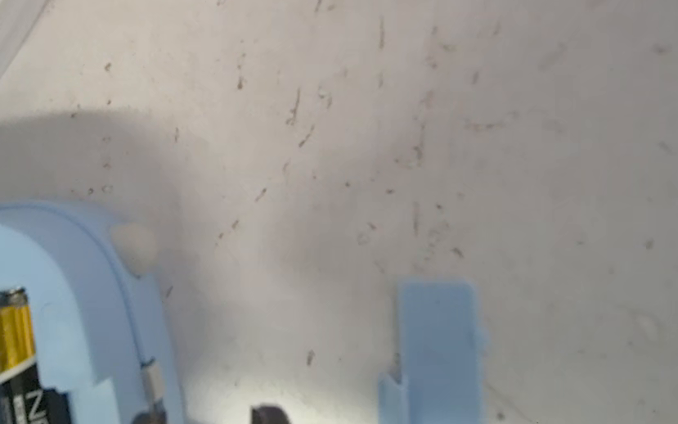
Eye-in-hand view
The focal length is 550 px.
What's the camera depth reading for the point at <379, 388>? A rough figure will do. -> 14 cm
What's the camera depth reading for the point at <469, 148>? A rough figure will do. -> 14 cm
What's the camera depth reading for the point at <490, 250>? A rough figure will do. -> 14 cm
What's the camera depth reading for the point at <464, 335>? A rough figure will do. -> 14 cm
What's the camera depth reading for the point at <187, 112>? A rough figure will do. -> 14 cm
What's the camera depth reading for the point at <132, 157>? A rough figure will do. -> 14 cm
